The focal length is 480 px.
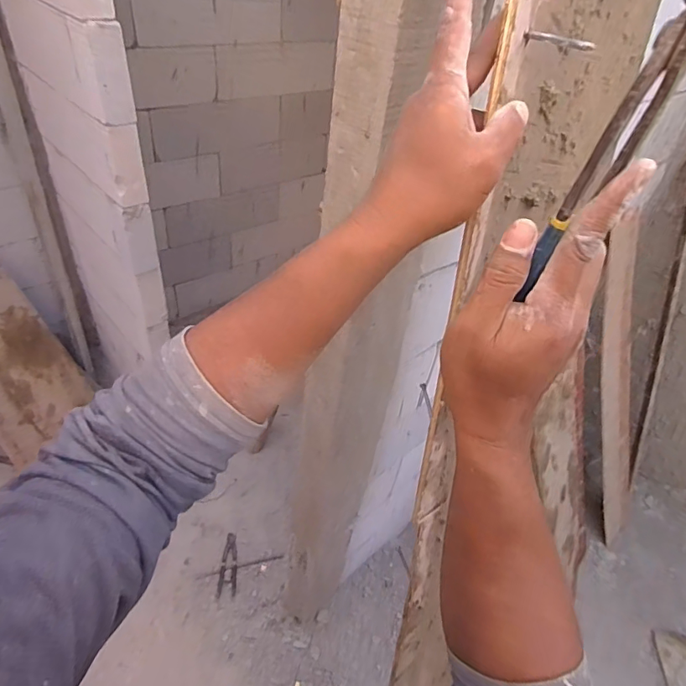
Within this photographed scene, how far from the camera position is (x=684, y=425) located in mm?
1779

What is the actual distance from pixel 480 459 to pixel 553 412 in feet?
3.420

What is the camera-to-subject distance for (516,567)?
0.325 metres

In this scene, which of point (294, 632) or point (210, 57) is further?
point (210, 57)

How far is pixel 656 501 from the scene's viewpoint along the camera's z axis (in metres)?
1.903

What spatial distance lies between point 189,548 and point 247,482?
28.9 cm

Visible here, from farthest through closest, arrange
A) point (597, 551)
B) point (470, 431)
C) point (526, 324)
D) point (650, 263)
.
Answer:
point (597, 551) > point (650, 263) > point (470, 431) > point (526, 324)

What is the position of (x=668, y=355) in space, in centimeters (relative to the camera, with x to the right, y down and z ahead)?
(117.5, 4.7, 172.8)

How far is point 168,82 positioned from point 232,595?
5.960ft

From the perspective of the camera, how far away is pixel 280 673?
1.383 m

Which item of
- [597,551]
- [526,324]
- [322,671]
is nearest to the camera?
[526,324]

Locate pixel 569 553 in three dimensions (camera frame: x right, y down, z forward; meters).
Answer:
(0.688, 0.637, 1.453)

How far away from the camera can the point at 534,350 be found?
27.7 centimetres

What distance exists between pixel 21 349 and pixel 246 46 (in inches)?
55.65

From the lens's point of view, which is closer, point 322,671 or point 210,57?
point 322,671

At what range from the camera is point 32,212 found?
5.546 ft

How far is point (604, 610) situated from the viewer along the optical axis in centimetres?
175.8

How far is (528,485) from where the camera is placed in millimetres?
320

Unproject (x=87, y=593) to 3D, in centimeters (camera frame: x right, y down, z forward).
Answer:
(-13.8, 13.5, 25.8)

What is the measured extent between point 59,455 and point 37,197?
1716 millimetres

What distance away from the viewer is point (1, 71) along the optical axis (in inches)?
55.74

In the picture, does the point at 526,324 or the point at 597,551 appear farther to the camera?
the point at 597,551

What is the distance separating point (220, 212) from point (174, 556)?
145.3cm
